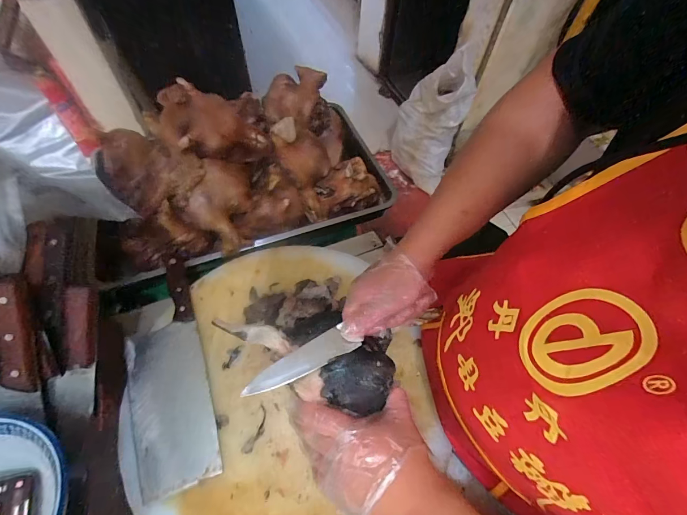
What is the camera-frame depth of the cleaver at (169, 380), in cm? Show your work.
Edges: (172, 257), (203, 479)
Physical size parallel to the image plane ≈ 31.8 cm
Size in pixels = √((203 − 172)² + (479 − 257)²) = 224 px
Focal length ≈ 340 px
Depth = focal length × physical size ÷ size in pixels = 340 × 31.8 ÷ 224 = 48.3 cm
